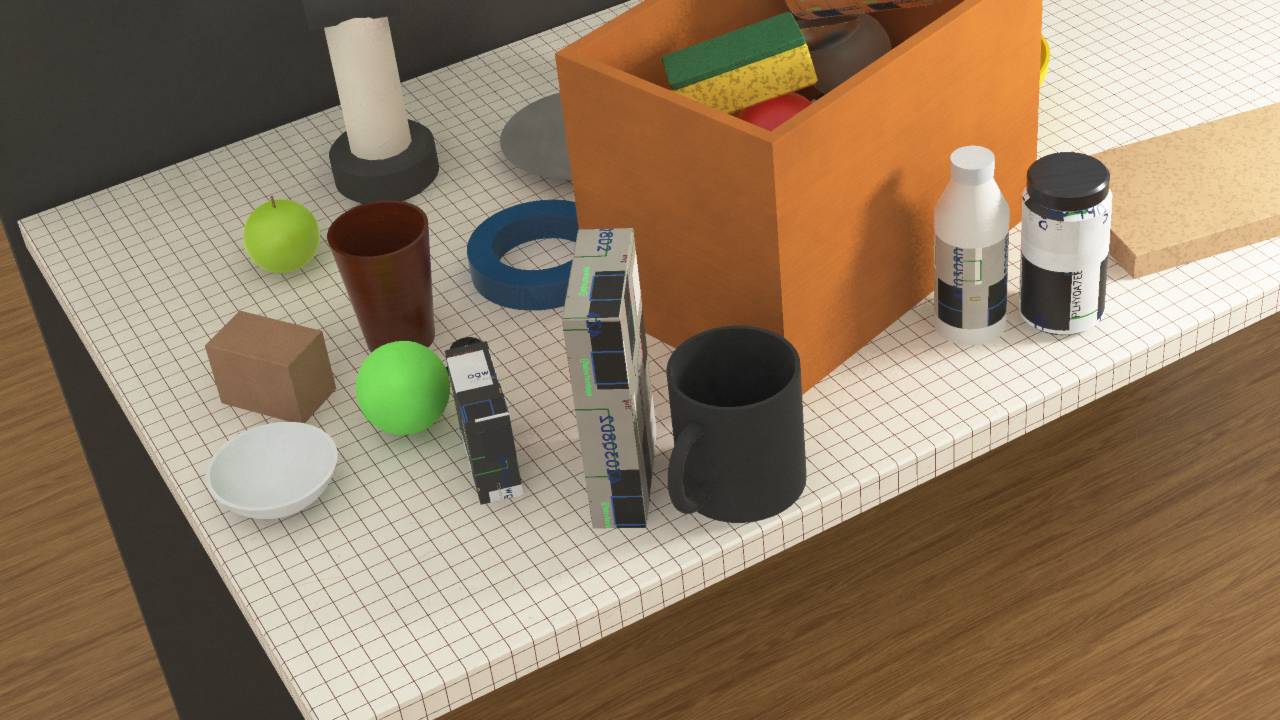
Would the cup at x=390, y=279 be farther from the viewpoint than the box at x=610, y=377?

Yes.

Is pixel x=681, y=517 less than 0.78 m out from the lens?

No.

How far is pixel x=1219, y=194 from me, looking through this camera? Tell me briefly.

About 1.51 m.

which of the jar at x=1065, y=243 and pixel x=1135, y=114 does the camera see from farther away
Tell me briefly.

pixel x=1135, y=114

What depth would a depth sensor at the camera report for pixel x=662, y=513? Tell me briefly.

1.32 m.

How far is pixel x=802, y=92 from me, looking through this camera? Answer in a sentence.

Its depth is about 1.59 m.

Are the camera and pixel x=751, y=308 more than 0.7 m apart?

Yes.

